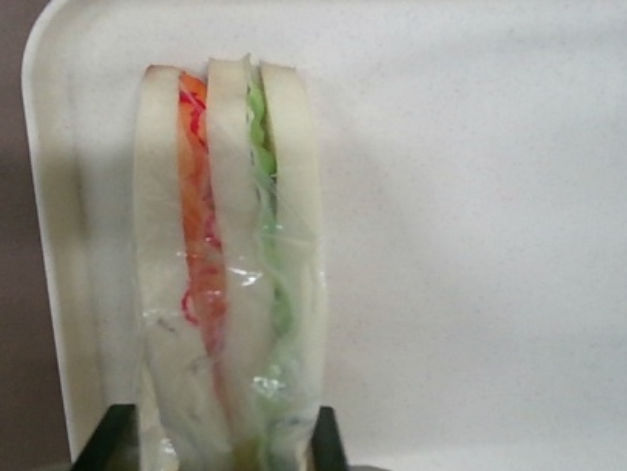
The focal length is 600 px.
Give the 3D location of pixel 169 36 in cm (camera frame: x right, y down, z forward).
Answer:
(-4.6, -6.3, 18.6)

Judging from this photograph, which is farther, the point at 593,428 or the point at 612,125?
the point at 593,428

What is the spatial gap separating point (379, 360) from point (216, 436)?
0.098 metres

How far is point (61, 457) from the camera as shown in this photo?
0.227 m

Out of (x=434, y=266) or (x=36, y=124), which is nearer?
(x=36, y=124)

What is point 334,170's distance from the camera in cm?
19.9

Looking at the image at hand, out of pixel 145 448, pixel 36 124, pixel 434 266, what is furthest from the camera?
pixel 434 266

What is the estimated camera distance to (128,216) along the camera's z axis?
19.5 cm

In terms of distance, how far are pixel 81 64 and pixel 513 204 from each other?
0.486 feet

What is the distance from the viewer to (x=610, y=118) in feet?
0.649

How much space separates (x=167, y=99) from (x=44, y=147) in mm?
60

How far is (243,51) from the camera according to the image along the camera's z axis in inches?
7.40

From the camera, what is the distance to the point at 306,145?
156mm

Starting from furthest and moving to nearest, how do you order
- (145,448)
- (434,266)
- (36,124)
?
(434,266) → (36,124) → (145,448)

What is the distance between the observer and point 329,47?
0.620 ft

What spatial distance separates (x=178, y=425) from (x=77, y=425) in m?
0.109

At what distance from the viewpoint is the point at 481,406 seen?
0.224 metres

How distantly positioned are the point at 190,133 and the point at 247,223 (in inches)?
1.15

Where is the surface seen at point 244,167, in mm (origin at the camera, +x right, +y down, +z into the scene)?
(-17, -17, 148)

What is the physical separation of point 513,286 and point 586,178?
42mm

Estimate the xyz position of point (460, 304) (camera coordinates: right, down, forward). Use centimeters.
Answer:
(5.1, 2.4, 21.3)

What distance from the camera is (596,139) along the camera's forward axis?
19.9cm
